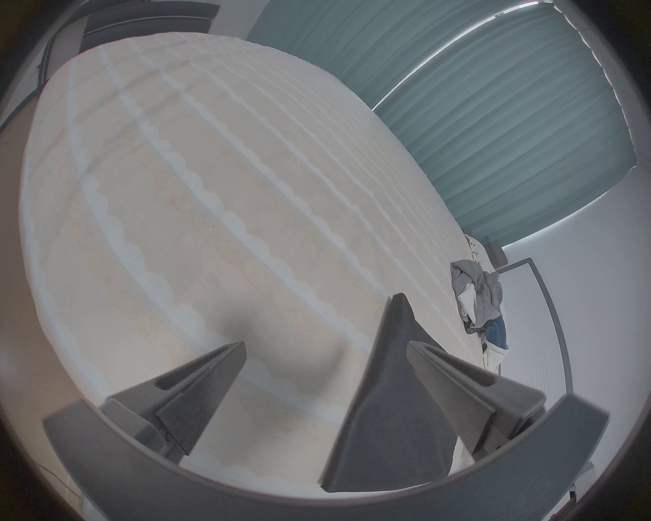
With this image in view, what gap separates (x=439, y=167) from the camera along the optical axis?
1.173m

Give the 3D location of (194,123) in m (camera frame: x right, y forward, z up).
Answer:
(-0.151, 0.139, 0.159)

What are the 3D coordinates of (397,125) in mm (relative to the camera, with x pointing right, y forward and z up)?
(580, 1121, 1080)

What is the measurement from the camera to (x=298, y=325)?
0.456 feet

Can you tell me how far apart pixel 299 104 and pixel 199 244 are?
37.6 centimetres

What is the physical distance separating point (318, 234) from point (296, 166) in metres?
0.102

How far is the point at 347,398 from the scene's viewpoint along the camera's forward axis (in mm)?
137

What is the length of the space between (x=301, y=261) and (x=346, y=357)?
10.1 centimetres

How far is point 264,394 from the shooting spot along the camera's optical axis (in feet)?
0.331

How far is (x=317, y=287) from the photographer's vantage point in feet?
0.541

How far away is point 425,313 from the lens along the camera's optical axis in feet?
0.912

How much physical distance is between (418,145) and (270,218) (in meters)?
1.551

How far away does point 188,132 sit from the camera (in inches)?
5.18

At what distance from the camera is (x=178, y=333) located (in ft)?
0.278

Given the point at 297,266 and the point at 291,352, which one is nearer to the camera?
the point at 291,352

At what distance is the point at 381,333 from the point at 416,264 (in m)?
0.195

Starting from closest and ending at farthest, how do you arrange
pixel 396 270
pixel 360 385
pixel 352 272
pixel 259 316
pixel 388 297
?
1. pixel 259 316
2. pixel 360 385
3. pixel 352 272
4. pixel 388 297
5. pixel 396 270

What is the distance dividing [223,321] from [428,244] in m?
0.474

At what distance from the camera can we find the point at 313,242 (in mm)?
182

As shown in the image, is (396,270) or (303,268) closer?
(303,268)

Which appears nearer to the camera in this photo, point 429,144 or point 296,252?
point 296,252

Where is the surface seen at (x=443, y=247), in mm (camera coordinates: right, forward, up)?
(399, 522, 45)

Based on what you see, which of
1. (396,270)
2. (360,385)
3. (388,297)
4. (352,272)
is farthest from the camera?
(396,270)
